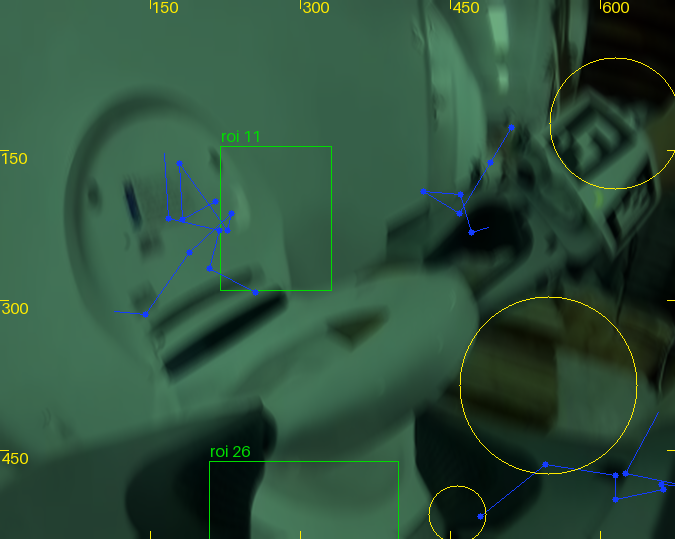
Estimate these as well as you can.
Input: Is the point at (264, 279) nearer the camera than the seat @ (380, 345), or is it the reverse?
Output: seat @ (380, 345)
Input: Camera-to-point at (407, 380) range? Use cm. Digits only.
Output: 9.2
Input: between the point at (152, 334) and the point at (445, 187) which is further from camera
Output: point at (445, 187)
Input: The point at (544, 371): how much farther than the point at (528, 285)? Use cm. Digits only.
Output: 50.4
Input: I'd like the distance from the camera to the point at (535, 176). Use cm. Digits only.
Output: 13.1
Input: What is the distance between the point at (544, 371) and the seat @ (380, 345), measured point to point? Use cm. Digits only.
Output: 100.5
